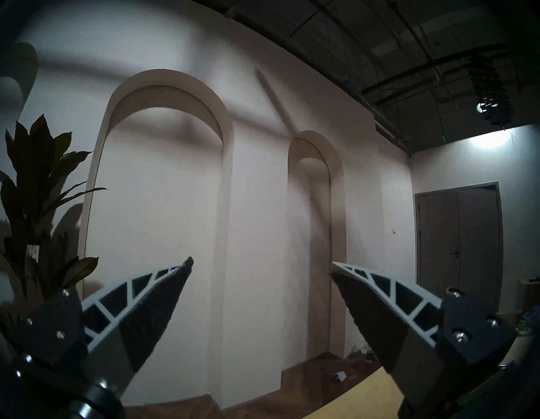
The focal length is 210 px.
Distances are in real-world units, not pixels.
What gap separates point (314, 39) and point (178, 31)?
3.149 m

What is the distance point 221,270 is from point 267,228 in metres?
0.435

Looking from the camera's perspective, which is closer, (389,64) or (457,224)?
(457,224)

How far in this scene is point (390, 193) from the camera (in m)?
3.291

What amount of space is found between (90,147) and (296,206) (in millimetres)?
1631

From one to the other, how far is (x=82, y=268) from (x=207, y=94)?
4.341 ft

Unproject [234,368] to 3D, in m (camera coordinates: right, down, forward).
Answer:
(-0.194, 1.048, 1.219)

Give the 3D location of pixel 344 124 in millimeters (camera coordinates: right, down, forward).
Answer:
(936, -976, 2306)

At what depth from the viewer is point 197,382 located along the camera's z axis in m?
1.240

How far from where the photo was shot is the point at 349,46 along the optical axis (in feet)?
11.207

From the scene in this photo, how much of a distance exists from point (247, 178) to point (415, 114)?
498.4cm

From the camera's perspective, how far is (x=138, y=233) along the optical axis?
1188mm

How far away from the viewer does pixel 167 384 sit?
1.129 metres

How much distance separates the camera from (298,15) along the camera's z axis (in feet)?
9.575

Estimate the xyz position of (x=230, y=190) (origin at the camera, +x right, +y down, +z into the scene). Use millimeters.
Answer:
(-227, -118, 1370)

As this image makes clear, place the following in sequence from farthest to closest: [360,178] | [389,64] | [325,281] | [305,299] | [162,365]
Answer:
[389,64] > [360,178] > [325,281] > [305,299] > [162,365]

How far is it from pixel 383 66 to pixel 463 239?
3716 mm

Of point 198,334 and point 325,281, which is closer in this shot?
point 198,334

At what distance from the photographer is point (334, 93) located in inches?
89.67

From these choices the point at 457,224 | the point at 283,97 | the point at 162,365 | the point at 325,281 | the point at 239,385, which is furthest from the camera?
the point at 457,224

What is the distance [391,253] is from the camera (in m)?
3.074

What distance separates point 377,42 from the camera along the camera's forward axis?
10.563 ft

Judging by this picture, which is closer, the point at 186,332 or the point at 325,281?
the point at 186,332
